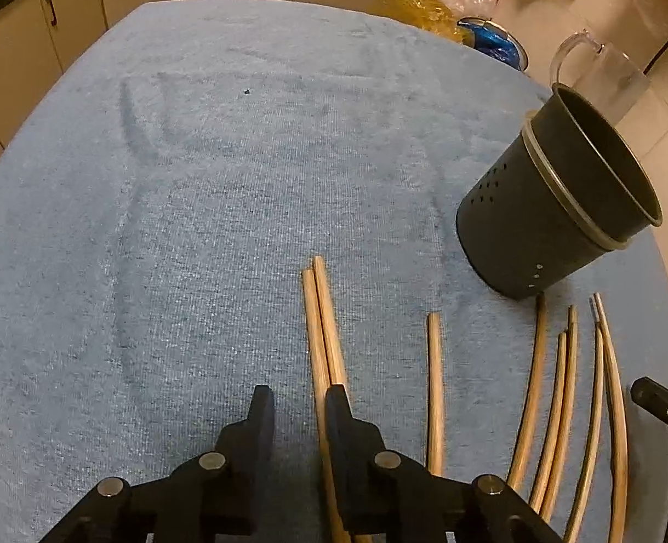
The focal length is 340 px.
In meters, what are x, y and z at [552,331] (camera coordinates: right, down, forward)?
(0.138, 0.033, 0.176)

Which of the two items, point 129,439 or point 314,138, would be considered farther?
point 314,138

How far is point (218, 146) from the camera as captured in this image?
0.179 metres

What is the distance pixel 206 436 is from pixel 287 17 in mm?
384

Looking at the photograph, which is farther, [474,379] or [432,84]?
[432,84]

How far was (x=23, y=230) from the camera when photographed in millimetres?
129

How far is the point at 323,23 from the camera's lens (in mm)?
292

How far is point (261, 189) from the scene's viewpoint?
0.170 metres

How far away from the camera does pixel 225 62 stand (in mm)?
222

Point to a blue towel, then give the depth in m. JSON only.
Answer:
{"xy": [193, 218], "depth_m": 0.154}

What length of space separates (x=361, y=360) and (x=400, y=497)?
3.28 inches

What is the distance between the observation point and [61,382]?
10.5 cm

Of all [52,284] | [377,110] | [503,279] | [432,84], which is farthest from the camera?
[432,84]

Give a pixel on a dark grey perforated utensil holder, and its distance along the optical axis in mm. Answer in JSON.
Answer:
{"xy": [555, 201], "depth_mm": 122}

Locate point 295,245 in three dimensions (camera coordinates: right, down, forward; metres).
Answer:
(-0.018, -0.013, 0.160)

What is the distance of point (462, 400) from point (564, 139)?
128 mm

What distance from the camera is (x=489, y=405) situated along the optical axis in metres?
0.146

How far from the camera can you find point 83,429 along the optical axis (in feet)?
0.328

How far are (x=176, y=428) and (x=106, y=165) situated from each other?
153 mm
